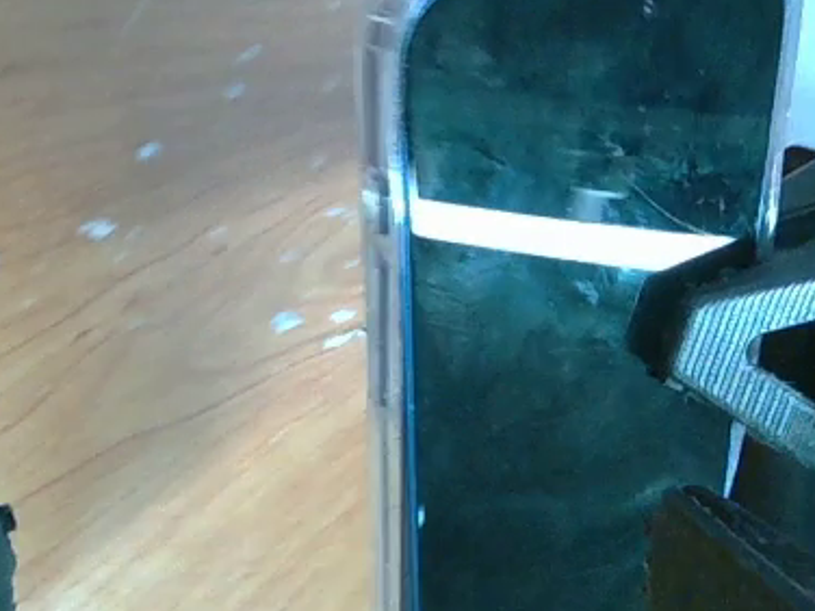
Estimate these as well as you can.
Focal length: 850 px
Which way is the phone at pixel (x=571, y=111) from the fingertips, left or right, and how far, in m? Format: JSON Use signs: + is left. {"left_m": -0.036}
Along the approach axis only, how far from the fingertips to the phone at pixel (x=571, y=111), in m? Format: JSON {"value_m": 0.049}
